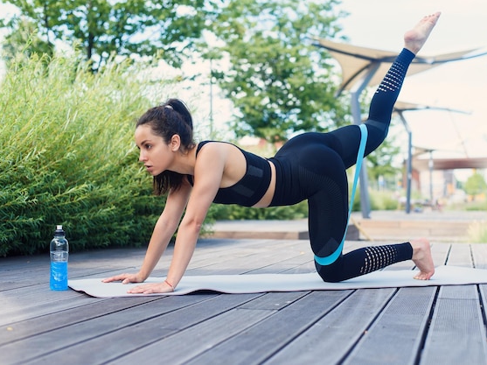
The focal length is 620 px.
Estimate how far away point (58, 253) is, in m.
3.102
